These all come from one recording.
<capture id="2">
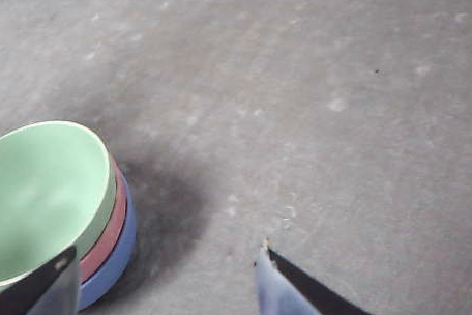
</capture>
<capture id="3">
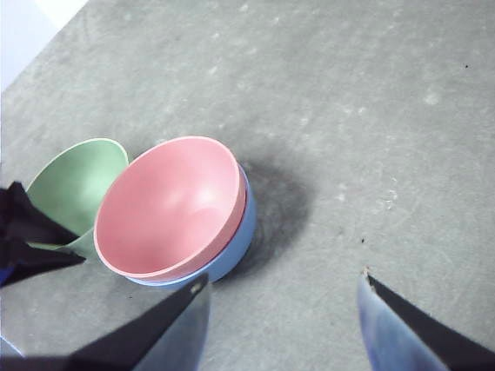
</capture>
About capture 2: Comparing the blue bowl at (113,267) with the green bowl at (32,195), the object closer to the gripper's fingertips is the blue bowl.
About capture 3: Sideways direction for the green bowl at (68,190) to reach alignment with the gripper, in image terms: right.
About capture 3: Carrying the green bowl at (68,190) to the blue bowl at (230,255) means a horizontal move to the right in the frame.
